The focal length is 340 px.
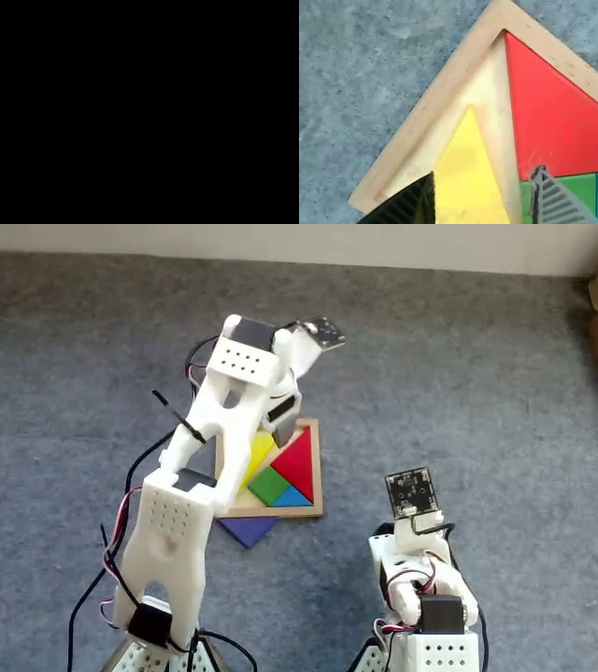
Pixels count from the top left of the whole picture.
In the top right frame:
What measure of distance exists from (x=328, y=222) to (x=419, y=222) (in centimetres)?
9.7

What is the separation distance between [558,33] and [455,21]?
4.4 cm

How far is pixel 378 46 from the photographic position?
0.15m

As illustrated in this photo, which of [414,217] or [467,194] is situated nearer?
[414,217]

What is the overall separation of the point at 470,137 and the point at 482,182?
0.03 metres

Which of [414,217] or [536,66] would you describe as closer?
[414,217]

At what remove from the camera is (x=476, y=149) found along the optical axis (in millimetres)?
157

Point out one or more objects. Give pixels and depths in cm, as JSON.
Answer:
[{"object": "yellow triangle", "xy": [469, 188], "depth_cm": 16.5}]

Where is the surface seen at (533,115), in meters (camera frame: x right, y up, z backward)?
(0.037, -0.002, -0.148)

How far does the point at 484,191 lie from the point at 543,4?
9.0 cm

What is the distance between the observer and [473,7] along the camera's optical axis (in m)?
0.14

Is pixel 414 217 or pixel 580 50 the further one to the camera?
pixel 580 50

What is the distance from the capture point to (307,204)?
0.595ft

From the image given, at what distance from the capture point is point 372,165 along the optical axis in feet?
0.53

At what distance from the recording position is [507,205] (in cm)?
17.3

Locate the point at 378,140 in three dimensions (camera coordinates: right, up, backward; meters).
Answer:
(-0.034, -0.014, -0.166)

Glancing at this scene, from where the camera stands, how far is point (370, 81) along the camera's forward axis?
15.6 cm

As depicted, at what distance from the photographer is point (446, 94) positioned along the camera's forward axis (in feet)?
0.48
